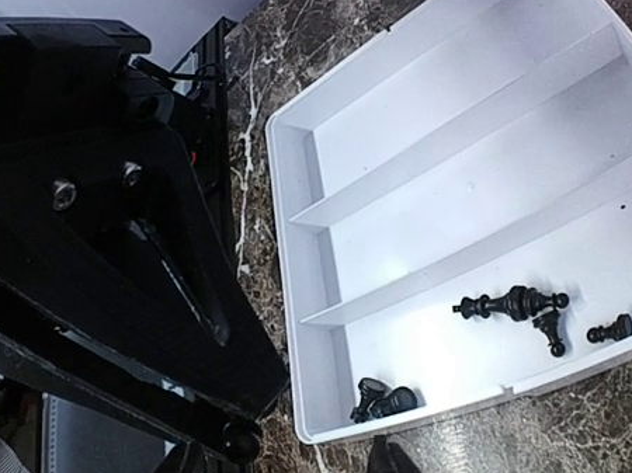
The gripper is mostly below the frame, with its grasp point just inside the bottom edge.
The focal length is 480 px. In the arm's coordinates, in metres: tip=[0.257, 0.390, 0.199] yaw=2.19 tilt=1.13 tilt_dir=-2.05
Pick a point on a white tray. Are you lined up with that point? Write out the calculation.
White tray: at (502, 143)
Where the gripper would land if lowered vertically: (533, 440)
Error right in the image ≈ 0.016 m (measured in the arm's xy plane; from this camera angle, the point appears left of the landing spot)
Error up in the image ≈ 0.178 m
Image right, in the arm's axes = (cos(yaw), sin(yaw)) = (cos(2.19), sin(2.19)) = (-0.580, 0.814)
Image up, in the arm's axes = (-sin(yaw), cos(yaw)) = (-0.814, -0.580)
Move = error right × image right + error up × image up = 0.016 × (-0.580, 0.814) + 0.178 × (-0.814, -0.580) = (-0.154, -0.090) m
Goal = tip + move = (0.257, 0.390) + (-0.154, -0.090) = (0.103, 0.300) m
Distance to move = √((-0.154)² + (-0.090)²) = 0.178 m
Lined up (within 0.02 m)? 0.178 ≥ 0.02, so no
